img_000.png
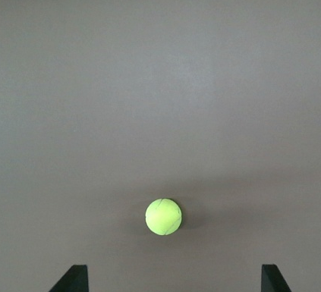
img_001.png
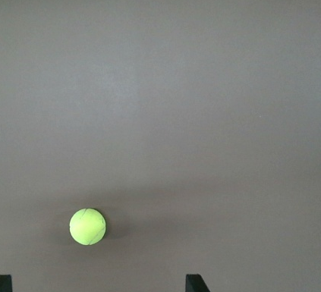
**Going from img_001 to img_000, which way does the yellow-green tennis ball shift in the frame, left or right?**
right

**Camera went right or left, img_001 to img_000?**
left

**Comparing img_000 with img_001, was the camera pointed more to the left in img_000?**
yes

